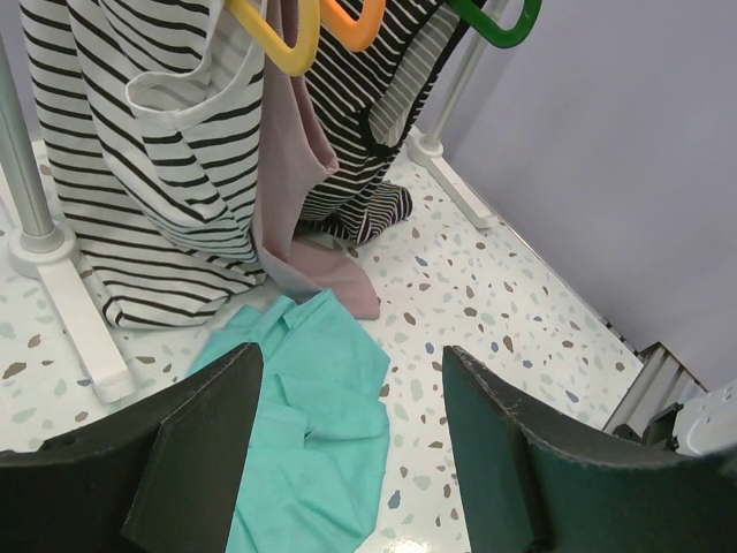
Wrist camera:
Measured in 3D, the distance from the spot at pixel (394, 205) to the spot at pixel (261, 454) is 0.38 meters.
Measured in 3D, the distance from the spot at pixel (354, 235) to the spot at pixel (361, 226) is 0.02 meters.
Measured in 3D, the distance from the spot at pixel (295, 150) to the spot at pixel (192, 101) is 0.07 meters.
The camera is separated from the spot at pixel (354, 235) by 0.57 meters.
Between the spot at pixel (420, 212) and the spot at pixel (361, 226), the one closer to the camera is the spot at pixel (361, 226).
